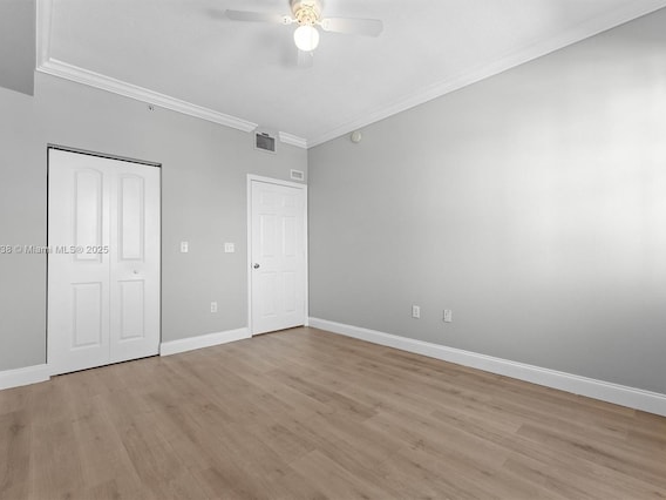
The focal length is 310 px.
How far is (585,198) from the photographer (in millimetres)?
2423

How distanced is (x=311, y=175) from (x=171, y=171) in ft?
6.52

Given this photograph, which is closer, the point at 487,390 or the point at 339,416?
the point at 339,416

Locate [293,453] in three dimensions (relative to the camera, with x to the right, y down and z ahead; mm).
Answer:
(-217, 1126, 1743)

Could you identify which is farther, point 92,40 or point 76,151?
point 76,151

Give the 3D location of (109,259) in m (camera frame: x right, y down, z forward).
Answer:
(-2.23, 0.10, 3.15)

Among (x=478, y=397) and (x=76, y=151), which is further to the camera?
(x=76, y=151)

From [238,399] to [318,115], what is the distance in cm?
329

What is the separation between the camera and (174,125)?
11.8 feet

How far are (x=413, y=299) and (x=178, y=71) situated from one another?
3288 millimetres

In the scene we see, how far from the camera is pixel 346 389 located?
2.57 metres

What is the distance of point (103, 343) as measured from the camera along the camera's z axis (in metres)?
3.10

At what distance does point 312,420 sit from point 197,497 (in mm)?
809

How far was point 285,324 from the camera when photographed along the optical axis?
180 inches

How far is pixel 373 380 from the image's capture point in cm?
274

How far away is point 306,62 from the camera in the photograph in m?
2.43

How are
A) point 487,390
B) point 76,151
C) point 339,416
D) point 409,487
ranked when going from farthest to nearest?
point 76,151 → point 487,390 → point 339,416 → point 409,487

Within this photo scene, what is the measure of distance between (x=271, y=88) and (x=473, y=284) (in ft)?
9.41

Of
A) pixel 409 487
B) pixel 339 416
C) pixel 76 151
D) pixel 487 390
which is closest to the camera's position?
pixel 409 487

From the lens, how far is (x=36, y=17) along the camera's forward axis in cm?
218

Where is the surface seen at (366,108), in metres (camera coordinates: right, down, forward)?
(0.40, -1.70, 3.80)

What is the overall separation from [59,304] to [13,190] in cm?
104

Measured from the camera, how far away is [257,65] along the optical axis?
2885 mm
